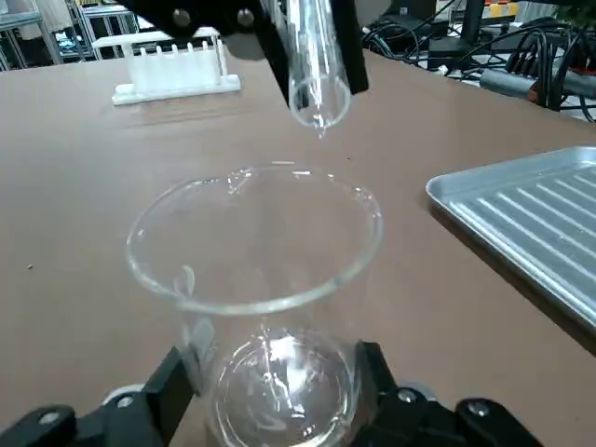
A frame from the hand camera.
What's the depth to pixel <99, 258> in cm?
about 26.4 centimeters
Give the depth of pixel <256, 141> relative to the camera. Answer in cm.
about 44.1 centimeters
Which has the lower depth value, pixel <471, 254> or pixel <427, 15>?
pixel <471, 254>
